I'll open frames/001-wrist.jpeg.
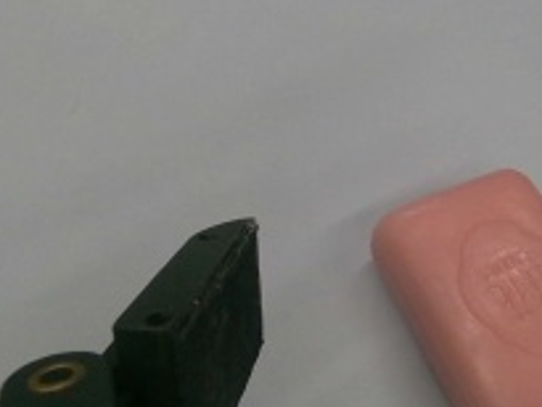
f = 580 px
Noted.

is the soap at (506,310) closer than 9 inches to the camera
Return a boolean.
True
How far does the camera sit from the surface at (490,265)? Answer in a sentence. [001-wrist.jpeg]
The range from the camera to the surface at (490,265) is 5.9 inches.
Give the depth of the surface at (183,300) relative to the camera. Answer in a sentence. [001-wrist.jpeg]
Looking through the camera, the surface at (183,300) is about 3.1 inches away.
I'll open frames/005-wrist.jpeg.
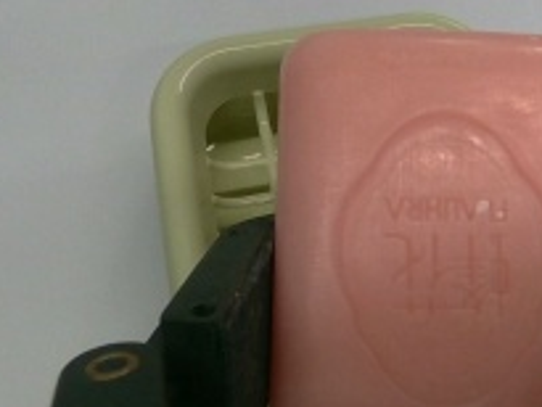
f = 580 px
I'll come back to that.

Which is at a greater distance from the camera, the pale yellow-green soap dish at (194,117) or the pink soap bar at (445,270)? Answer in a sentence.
Of the two, the pale yellow-green soap dish at (194,117) and the pink soap bar at (445,270), the farther is the pale yellow-green soap dish.
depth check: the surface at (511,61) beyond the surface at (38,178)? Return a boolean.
False
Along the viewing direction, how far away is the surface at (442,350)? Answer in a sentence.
The z-distance from the camera to the surface at (442,350) is 3.0 inches.
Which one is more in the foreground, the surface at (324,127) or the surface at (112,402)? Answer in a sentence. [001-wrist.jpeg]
In the depth comparison of the surface at (324,127) and the surface at (112,402), the closer one is the surface at (112,402).
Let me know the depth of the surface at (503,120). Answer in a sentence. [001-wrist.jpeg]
In camera coordinates, the surface at (503,120) has a depth of 8.4 inches.
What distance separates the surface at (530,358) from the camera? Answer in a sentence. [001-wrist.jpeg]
From the lens, the surface at (530,358) is about 5.4 inches away.
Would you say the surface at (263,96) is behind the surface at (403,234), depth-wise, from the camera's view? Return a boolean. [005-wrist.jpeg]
True
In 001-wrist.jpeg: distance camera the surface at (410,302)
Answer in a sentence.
The camera is separated from the surface at (410,302) by 6.2 inches.
